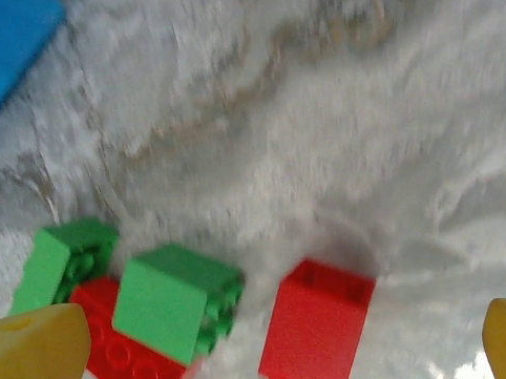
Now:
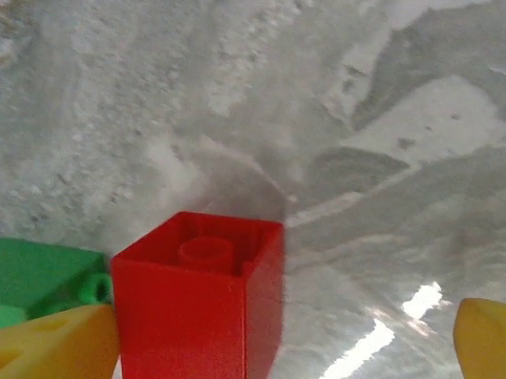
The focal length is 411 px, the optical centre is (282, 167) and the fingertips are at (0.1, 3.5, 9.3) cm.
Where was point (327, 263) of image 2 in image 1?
[399, 316]
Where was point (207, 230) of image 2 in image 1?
[322, 273]
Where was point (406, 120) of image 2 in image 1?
[475, 233]
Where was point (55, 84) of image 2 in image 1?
[246, 154]
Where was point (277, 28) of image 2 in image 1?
[404, 157]
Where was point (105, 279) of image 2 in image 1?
[242, 289]
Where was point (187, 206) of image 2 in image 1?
[310, 252]
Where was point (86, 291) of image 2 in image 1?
[231, 293]
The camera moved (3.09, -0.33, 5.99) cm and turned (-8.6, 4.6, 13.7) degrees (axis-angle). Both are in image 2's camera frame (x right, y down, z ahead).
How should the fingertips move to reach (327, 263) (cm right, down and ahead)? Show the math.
Match in image 1: (399, 316)
Lens distortion: small
With the camera's turn undone = (399, 316) rotated by (8.6, -4.6, -13.7) degrees = (384, 222)
Disparity in x = 384 − 327 = 57 px
Pixels from centre = 384 − 282 = 102 px
Depth = (focal length × move right − pixels from centre × move ahead) / disparity = (411 × 3.09 − 102 × 5.99) / 57 = (1269.99 − 610.98) / 57 = 659.01 / 57 = 11.6 cm
Right of the camera = (x − centre x) × depth / focal length = (327 − 282) × 11.6 / 411 = 1.3 cm
Down from the camera = (y − centre y) × depth / focal length = (263 − 167) × 11.6 / 411 = 2.7 cm
Offset = (right, down, depth) − fingertips = (1.3, 2.7, 11.6) − (0.1, 3.5, 9.3) = (1.2, -0.8, 2.3) cm
Between the fingers? no
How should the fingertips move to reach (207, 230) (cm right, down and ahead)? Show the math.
Match in image 1: (322, 273)
Lens distortion: small
With the camera's turn undone = (322, 273) rotated by (8.6, -4.6, -13.7) degrees = (305, 201)
Disparity in x = 305 − 207 = 98 px
Pixels from centre = 305 − 282 = 23 px
Depth = (focal length × move right − pixels from centre × move ahead) / disparity = (411 × 3.09 − 23 × 5.99) / 98 = (1269.99 − 137.77) / 98 = 1132.22 / 98 = 11.6 cm
Right of the camera = (x − centre x) × depth / focal length = (207 − 282) × 11.6 / 411 = -2.1 cm
Down from the camera = (y − centre y) × depth / focal length = (230 − 167) × 11.6 / 411 = 1.8 cm
Offset = (right, down, depth) − fingertips = (-2.1, 1.8, 11.6) − (0.1, 3.5, 9.3) = (-2.2, -1.7, 2.3) cm
Between the fingers? no
